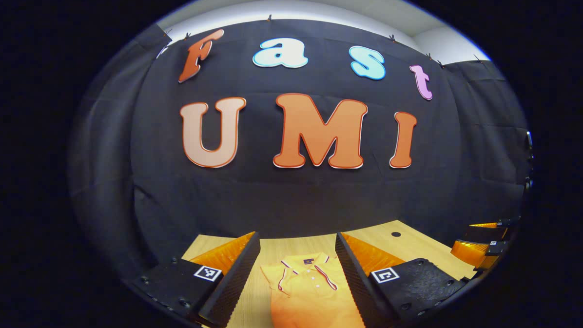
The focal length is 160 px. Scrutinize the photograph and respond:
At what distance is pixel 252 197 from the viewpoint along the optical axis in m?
0.611

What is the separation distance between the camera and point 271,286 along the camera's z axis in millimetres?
341

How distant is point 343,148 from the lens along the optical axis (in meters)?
0.611

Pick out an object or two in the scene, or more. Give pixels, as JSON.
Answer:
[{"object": "orange polo shirt", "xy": [311, 295]}]

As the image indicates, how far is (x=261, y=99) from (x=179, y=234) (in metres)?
0.796

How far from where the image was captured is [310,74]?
56.9 centimetres

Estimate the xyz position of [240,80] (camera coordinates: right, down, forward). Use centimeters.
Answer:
(-22.7, -41.2, 56.3)

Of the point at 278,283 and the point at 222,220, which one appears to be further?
the point at 222,220

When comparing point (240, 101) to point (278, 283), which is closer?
point (278, 283)

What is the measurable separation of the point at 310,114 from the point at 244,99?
27.4 centimetres

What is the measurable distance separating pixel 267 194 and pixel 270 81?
0.538m

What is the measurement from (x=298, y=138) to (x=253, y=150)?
182 mm

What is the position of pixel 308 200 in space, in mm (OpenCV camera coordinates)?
(72, 175, 639)

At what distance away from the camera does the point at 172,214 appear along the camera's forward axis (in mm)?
532

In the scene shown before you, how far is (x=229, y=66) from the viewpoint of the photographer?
55.2 cm

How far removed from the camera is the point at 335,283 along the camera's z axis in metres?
0.341

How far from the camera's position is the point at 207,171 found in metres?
0.576
